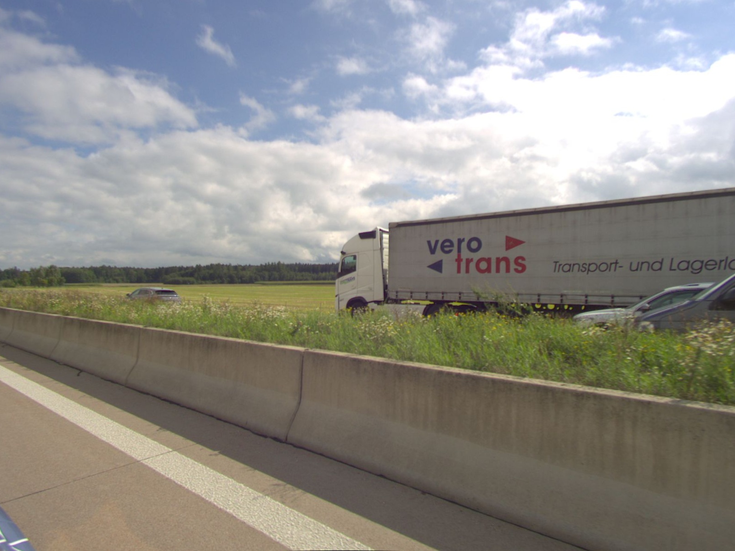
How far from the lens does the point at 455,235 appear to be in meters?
16.0

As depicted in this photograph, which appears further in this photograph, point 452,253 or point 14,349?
point 452,253

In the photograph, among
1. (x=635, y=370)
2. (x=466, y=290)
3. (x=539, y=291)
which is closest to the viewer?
(x=635, y=370)

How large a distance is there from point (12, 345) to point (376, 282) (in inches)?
463

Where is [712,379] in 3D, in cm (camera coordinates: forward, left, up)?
(298, -215, -63)

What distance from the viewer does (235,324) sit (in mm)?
6949

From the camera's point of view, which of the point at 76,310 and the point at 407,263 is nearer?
the point at 76,310

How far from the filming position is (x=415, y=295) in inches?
670

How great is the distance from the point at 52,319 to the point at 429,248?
11663mm

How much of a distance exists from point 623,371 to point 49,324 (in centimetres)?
1008

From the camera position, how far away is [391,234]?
58.9 ft

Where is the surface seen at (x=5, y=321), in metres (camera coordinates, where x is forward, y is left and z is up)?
(11.31, 9.28, -1.14)

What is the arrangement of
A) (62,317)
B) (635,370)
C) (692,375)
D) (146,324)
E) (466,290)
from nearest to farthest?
(692,375), (635,370), (146,324), (62,317), (466,290)

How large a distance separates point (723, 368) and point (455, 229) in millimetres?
13216

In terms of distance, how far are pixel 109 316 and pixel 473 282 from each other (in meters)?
6.43

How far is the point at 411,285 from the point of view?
674 inches

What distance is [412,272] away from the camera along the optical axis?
56.2 feet

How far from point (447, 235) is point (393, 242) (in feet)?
7.83

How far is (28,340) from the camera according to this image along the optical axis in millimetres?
9765

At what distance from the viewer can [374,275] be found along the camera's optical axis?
18345mm

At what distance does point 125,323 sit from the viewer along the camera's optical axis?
717 cm

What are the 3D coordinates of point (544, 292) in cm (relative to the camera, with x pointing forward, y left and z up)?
(1404, -529, -49)

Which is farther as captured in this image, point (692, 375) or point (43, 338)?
point (43, 338)
